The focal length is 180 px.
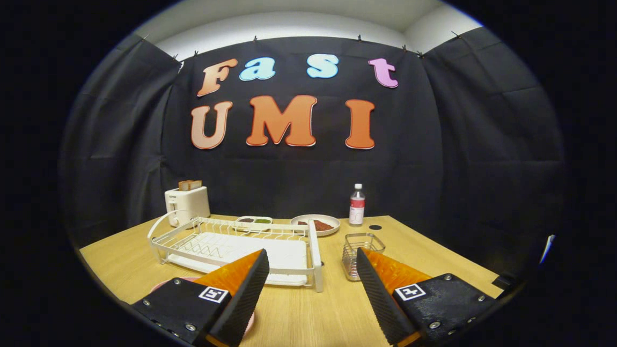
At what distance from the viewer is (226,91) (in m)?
0.82

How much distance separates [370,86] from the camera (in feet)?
2.66

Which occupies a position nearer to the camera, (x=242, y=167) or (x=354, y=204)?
(x=354, y=204)

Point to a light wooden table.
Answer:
[306, 312]

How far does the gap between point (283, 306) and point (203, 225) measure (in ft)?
1.57

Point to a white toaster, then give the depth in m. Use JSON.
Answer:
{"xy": [186, 204], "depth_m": 0.513}

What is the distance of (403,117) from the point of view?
81.1cm

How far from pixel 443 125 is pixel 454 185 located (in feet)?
1.29

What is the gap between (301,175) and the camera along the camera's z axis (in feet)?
2.67

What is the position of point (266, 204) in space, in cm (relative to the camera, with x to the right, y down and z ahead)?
(-20.0, 17.0, 81.5)

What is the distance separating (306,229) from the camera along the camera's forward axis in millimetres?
491

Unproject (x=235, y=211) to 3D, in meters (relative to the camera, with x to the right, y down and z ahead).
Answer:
(-0.368, 0.218, 0.817)

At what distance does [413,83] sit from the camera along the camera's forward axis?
2.603 feet

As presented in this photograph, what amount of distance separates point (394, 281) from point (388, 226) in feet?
2.12

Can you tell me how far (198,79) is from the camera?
0.82m

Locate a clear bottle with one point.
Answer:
(357, 205)

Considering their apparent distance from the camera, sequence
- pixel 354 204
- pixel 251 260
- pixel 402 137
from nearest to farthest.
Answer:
pixel 251 260
pixel 354 204
pixel 402 137

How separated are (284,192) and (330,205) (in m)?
0.23

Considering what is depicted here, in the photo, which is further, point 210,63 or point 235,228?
point 210,63

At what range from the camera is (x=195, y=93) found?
2.684 feet
